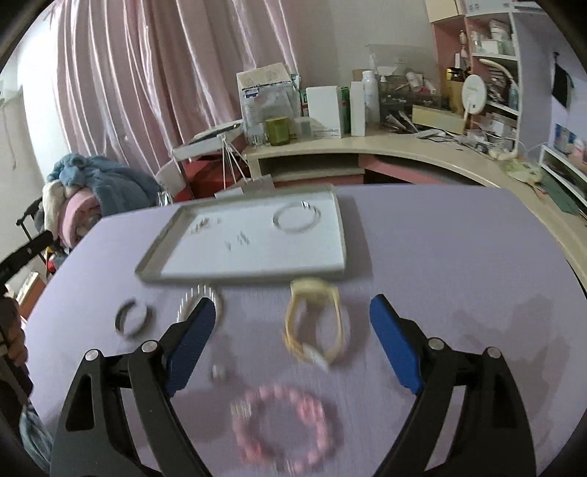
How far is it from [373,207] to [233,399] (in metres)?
0.328

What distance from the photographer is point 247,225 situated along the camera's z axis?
36.0 centimetres

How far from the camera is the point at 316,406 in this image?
14.2 centimetres

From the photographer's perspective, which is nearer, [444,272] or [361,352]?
[361,352]

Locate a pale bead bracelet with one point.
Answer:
(200,295)

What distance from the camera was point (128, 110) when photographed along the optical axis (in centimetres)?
83.4

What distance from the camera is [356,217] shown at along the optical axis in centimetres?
33.4

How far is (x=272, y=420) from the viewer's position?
0.465ft

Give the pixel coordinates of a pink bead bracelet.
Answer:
(286,426)

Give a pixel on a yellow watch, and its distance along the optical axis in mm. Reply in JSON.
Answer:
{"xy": [316, 327], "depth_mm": 209}

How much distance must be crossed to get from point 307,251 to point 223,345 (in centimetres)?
15.5

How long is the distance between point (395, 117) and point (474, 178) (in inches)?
17.42

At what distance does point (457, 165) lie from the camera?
1.543ft

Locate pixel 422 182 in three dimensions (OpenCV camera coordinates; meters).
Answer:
(0.378, -0.163, 0.568)

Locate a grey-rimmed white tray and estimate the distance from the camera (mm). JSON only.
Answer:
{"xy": [253, 273], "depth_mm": 241}

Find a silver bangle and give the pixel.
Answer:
[297, 219]

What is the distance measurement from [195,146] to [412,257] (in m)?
0.696

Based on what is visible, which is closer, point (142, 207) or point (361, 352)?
point (361, 352)

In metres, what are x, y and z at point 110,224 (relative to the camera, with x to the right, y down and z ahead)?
(-0.541, -0.043, 0.508)

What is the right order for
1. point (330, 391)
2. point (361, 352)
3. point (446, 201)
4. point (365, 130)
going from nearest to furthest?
point (330, 391) < point (361, 352) < point (446, 201) < point (365, 130)

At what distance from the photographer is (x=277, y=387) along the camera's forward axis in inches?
6.54

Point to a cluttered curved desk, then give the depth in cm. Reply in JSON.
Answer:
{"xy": [404, 147], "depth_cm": 59.8}

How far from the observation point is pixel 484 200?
31.5 cm
